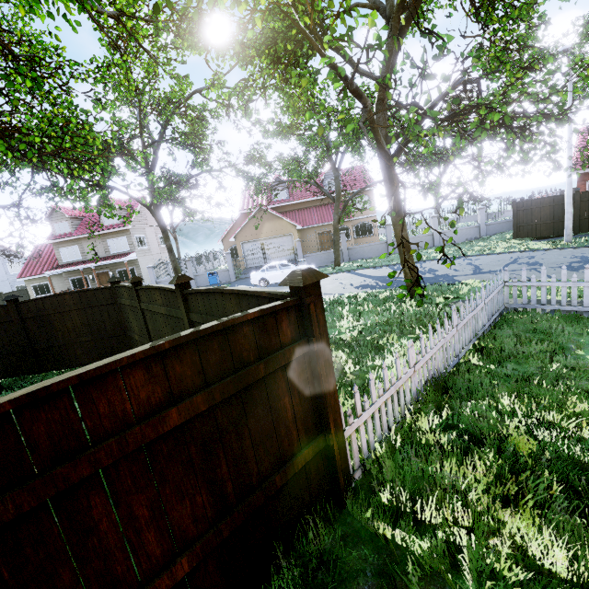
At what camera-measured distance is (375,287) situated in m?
14.0

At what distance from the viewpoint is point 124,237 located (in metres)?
28.9

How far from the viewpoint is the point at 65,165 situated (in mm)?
8086

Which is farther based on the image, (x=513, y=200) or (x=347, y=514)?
(x=513, y=200)

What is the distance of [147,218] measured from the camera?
3244 cm

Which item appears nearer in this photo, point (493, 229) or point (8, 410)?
point (8, 410)

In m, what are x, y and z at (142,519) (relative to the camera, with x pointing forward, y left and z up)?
(1.84, 0.95, -1.40)

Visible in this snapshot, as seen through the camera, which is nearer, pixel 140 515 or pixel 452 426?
pixel 140 515

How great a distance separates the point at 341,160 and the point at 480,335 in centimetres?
1806

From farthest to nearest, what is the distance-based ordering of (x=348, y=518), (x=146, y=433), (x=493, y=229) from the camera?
(x=493, y=229) > (x=348, y=518) > (x=146, y=433)

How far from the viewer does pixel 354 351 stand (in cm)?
685

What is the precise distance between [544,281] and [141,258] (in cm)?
3153

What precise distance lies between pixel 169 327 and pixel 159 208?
1792cm

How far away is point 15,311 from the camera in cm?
897

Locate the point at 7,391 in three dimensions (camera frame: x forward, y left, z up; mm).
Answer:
(8336, 8115, -2748)

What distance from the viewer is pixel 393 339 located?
278 inches

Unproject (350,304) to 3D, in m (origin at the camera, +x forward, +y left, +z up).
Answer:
(11.30, -2.14, -0.37)

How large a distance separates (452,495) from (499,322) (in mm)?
5821

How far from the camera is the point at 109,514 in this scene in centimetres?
171

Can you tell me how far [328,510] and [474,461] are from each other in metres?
1.65

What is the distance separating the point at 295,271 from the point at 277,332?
0.59 m

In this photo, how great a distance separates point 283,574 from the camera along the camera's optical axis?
262 cm

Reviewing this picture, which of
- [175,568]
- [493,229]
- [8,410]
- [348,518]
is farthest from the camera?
[493,229]
